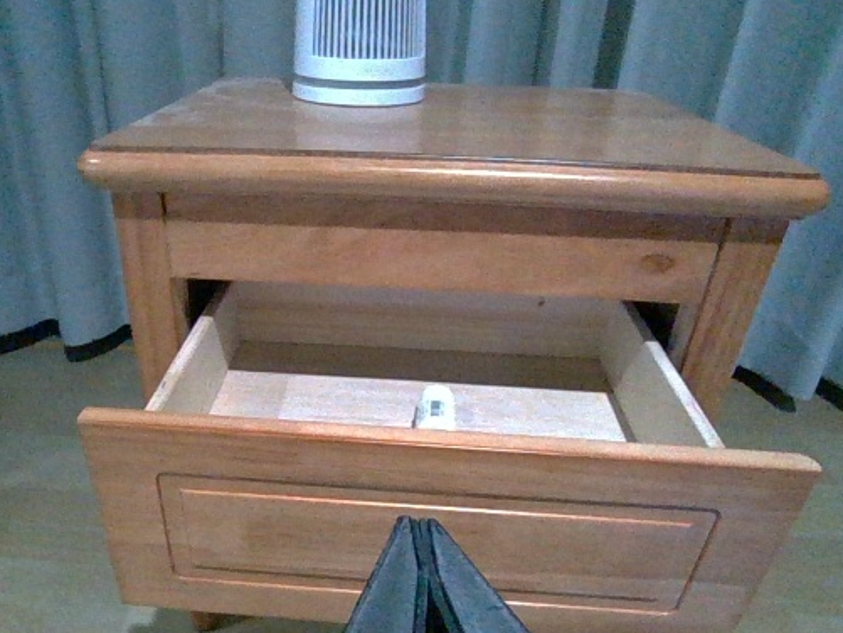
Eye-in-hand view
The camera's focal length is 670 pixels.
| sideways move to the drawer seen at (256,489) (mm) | left 58 |
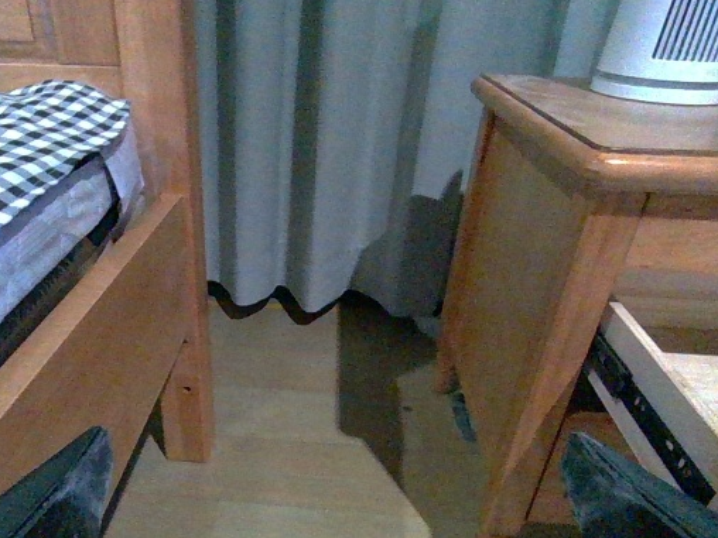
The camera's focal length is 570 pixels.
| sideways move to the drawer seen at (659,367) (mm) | right 241 |
